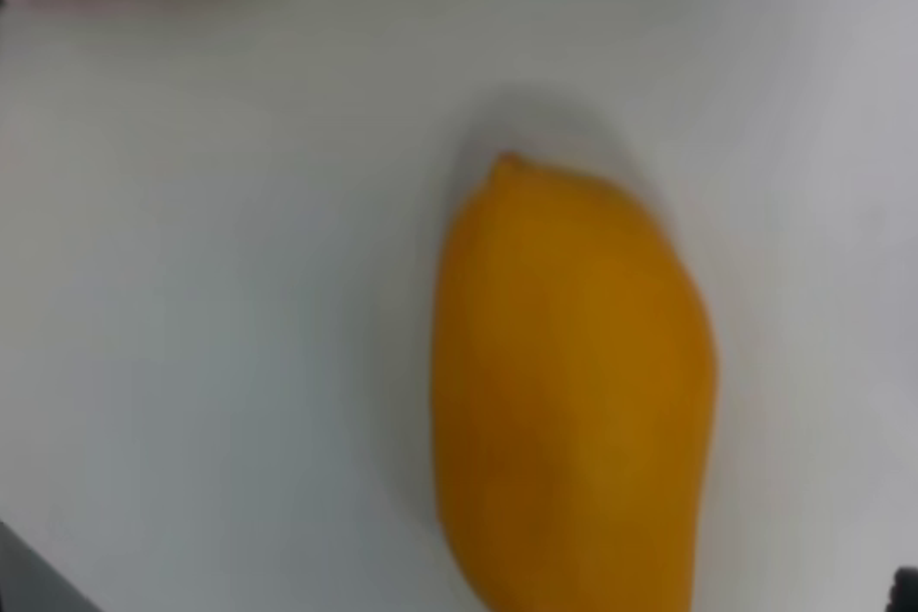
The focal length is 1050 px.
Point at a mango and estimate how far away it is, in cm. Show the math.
Pixel: (574, 417)
Endpoints: (429, 390), (715, 402)
Size in the image = √((715 - 429)² + (402 - 390)²) = 286 px
True size ≈ 6.9 cm
Distance from the camera = focal length × true size / size in the image = 1050 × 6.9 / 286 = 25.3 cm
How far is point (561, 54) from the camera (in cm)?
26.7
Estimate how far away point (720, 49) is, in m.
0.261
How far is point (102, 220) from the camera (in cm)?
29.0
